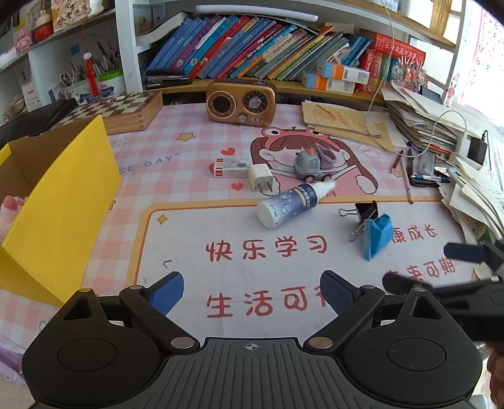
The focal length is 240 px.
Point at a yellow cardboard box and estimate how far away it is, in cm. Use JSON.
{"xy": [60, 201], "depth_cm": 17.7}
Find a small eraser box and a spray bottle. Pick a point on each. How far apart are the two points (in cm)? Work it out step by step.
Small eraser box: at (228, 168), depth ≈ 32.5 cm
Spray bottle: at (291, 203), depth ≈ 26.5 cm
Gap across the image ≈ 9.4 cm
Depth gap = 32.5 − 26.5 = 6.0 cm
Total distance = √(gap across the image² + depth gap²) = √(9.4² + 6.0²) = 11.2 cm
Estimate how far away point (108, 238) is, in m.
0.252
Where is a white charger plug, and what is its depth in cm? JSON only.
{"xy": [260, 178], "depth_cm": 30.2}
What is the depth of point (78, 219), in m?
0.210
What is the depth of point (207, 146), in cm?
39.2
